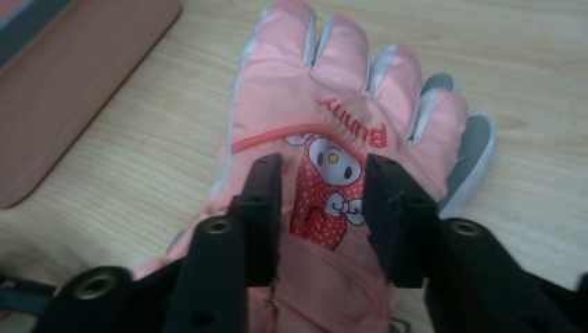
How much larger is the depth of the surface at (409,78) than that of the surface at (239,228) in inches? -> 2.3
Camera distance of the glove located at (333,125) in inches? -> 4.3
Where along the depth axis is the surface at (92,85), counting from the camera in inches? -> 9.5
